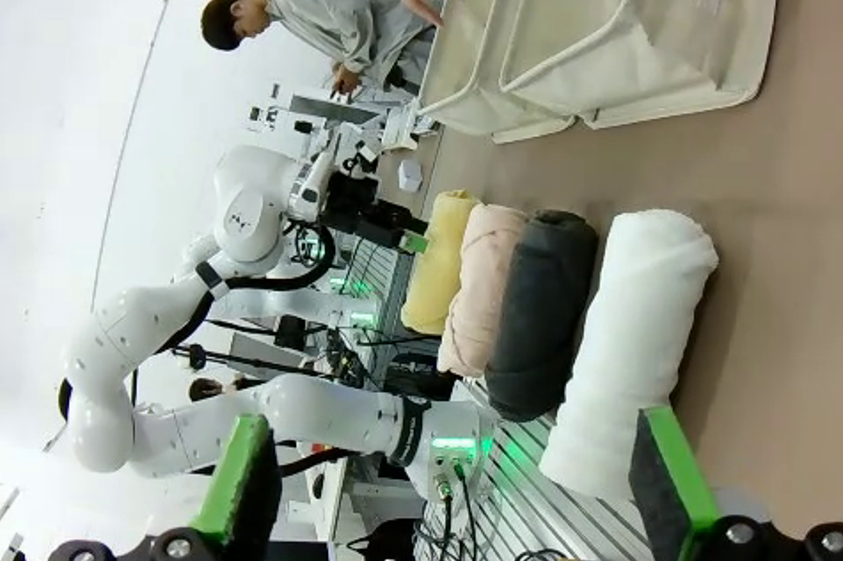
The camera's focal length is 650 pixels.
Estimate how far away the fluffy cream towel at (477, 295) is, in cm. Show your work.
Real span ~ 20.8 cm
Edges: (457, 372), (501, 206)
Apparent span = sqrt((501 - 457)**2 + (372 - 206)**2) = 172 px
Depth = focal length * real span / apparent span = 650 * 20.8 / 172 = 78.6 cm
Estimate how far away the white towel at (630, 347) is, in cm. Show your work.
Real span ~ 20.8 cm
Edges: (582, 492), (675, 214)
Apparent span = sqrt((675 - 582)**2 + (492 - 214)**2) = 293 px
Depth = focal length * real span / apparent span = 650 * 20.8 / 293 = 46.1 cm
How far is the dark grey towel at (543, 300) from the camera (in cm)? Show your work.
Real span ~ 20.6 cm
Edges: (517, 419), (564, 213)
Apparent span = sqrt((564 - 517)**2 + (419 - 213)**2) = 211 px
Depth = focal length * real span / apparent span = 650 * 20.6 / 211 = 63.5 cm
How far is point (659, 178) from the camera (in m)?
0.564
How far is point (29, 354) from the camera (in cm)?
433.9
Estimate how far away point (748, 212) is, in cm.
44.4
